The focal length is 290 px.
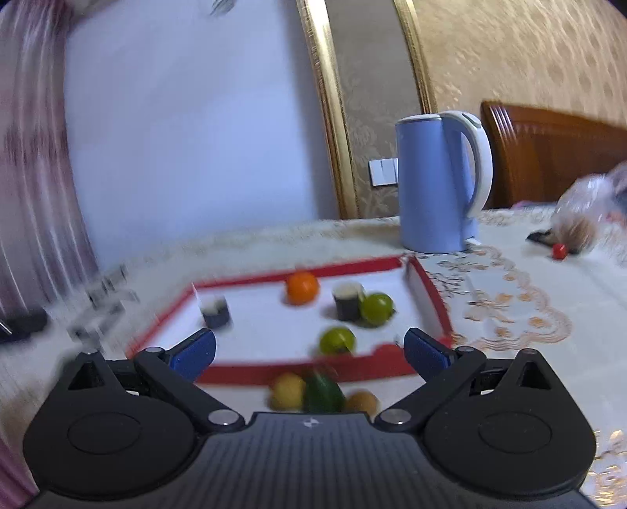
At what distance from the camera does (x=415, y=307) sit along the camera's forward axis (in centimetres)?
31.8

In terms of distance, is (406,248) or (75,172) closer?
(406,248)

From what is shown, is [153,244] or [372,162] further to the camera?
[153,244]

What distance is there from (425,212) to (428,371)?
1.312 ft

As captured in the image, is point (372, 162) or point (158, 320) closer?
point (158, 320)

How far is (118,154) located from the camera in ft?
3.445

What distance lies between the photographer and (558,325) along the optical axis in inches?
8.56

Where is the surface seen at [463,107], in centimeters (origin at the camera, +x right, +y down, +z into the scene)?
(59.4, -59.7, 91.1)

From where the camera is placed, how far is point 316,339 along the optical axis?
0.985ft

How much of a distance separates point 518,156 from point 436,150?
769mm

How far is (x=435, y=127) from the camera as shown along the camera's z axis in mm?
400

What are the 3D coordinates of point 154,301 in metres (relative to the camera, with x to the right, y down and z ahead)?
(-0.281, 0.072, 0.473)

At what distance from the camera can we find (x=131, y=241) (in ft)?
3.868

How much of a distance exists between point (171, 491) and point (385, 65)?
1.134m

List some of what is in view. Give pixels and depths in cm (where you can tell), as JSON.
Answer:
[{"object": "blue kettle", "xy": [439, 184], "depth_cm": 42.7}, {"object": "brownish fruit", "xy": [363, 401], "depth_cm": 18.5}, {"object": "yellow fruit", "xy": [288, 390], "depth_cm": 20.6}, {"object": "plastic bag", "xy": [588, 208]}, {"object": "red-rimmed white tray", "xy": [427, 290], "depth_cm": 30.8}, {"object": "dark green fruit", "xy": [323, 394], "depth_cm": 19.3}]

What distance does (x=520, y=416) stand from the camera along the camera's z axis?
0.047 m

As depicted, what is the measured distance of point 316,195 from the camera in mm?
1098

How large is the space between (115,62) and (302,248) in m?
1.311
